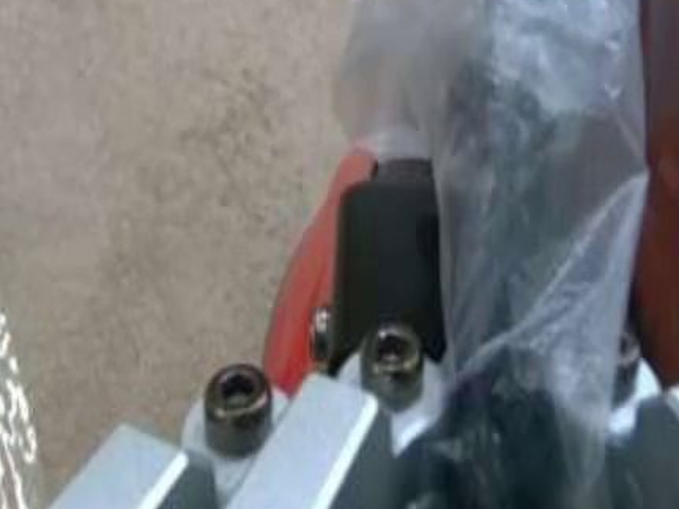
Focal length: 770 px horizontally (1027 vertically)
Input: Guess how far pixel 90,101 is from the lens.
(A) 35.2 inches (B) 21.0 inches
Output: B
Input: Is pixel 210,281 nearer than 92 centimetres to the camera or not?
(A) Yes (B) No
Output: A
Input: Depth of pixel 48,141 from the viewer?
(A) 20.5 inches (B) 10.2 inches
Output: A
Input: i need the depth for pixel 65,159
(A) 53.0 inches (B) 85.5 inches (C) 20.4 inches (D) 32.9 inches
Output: C
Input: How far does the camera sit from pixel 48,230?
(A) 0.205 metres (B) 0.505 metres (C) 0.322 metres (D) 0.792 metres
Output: B
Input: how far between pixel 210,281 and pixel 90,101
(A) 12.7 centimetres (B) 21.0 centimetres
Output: A
